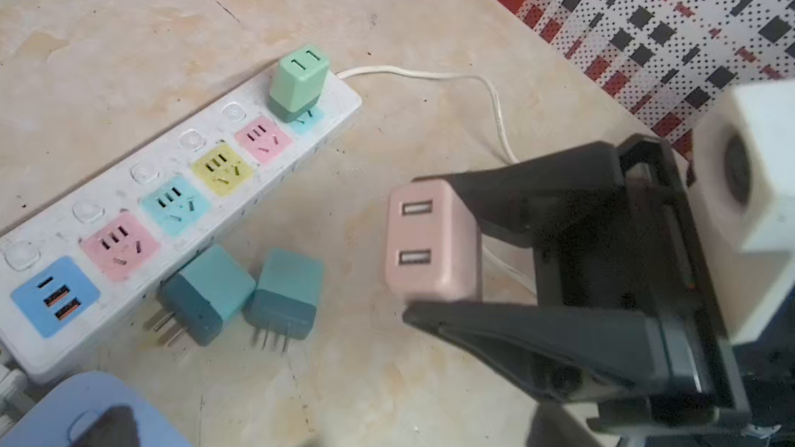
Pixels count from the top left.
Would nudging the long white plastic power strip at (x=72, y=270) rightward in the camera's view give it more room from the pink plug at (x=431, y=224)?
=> no
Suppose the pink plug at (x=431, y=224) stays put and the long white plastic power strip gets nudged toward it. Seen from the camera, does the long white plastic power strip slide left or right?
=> right
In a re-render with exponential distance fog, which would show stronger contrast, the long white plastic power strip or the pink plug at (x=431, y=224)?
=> the pink plug
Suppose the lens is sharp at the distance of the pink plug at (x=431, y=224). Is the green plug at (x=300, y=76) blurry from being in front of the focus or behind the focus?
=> behind the focus
